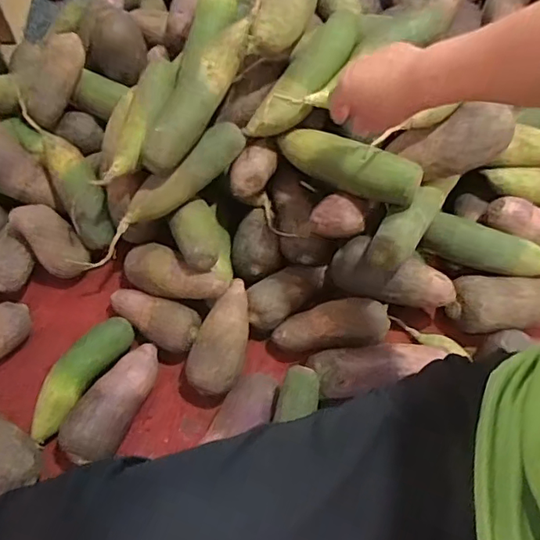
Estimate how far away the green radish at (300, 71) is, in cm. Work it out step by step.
Edge pixels: (351, 12), (258, 138)
Actual span ≈ 20.2 cm
Apparent span = √((351 - 258)² + (138 - 12)²) = 157 px
Focal length ≈ 500 px
Depth = focal length · actual span / apparent span = 500 · 20.2 / 157 = 64.3 cm
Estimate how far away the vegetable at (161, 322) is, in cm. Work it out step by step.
Edge pixels: (110, 300), (195, 337)
Actual span ≈ 13.3 cm
Apparent span = √((195 - 110)² + (337 - 300)²) = 93 px
Depth = focal length · actual span / apparent span = 500 · 13.3 / 93 = 71.5 cm
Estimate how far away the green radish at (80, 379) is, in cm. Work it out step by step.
Edge pixels: (127, 321), (30, 435)
Actual span ≈ 20.7 cm
Apparent span = √((127 - 30)² + (435 - 321)²) = 150 px
Depth = focal length · actual span / apparent span = 500 · 20.7 / 150 = 69.0 cm
